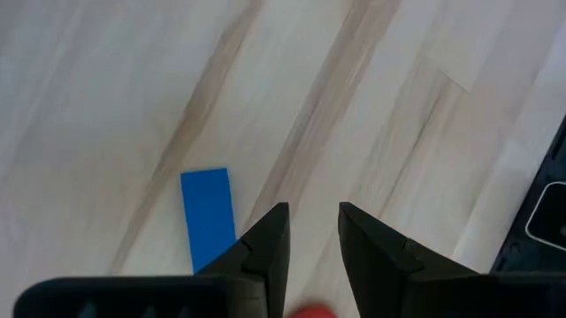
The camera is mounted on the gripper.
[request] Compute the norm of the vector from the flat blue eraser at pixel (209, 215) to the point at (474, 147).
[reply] 17.7 centimetres
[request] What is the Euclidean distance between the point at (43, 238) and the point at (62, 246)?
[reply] 0.7 centimetres
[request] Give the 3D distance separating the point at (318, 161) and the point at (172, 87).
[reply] 7.8 centimetres
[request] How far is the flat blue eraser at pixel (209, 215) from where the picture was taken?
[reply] 13.2 centimetres
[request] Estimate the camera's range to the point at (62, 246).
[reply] 11.3 centimetres
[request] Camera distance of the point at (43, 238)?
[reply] 11.1 centimetres
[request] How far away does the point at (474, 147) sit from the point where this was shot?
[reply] 19.2 centimetres
